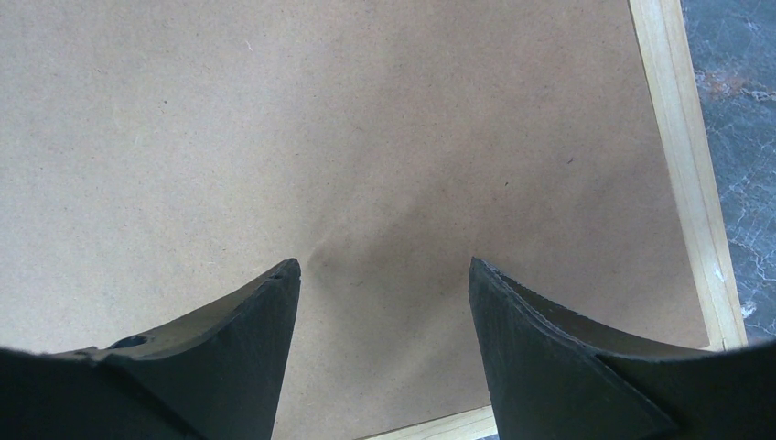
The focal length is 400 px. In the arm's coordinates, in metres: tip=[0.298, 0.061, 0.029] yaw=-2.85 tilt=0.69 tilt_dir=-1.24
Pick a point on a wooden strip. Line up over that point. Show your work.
Wooden strip: at (658, 22)
Going straight down, the gripper lands at: (384, 257)
Offset right in the image ≈ 0.098 m
Offset up in the image ≈ 0.087 m
Image right, in the arm's axes = (cos(yaw), sin(yaw)) = (cos(-2.85), sin(-2.85)) = (-0.958, -0.287)
Image up, in the arm's axes = (-sin(yaw), cos(yaw)) = (0.287, -0.958)
Move = offset right × image right + offset up × image up = 0.098 × (-0.958, -0.287) + 0.087 × (0.287, -0.958) = (-0.069, -0.111) m
Target = tip + move = (0.298, 0.061) + (-0.069, -0.111) = (0.229, -0.050) m
Distance to move = √((-0.069)² + (-0.111)²) = 0.131 m
Lined up to begin with (within 0.02 m)? 0.131 ≥ 0.02, so no
